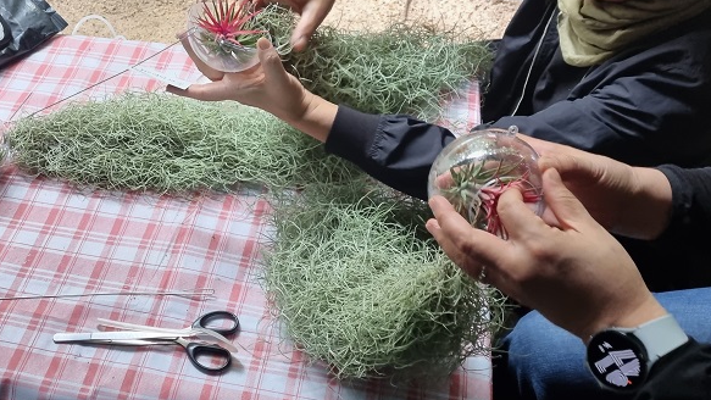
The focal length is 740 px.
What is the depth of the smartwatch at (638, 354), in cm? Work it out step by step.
Endpoints: (597, 382), (671, 315)
Actual size ≈ 6.1 cm
Size in the image = √((671 - 597)² + (382 - 315)²) = 100 px
Distance = focal length × actual size / size in the image = 740 × 6.1 / 100 = 45.1 cm
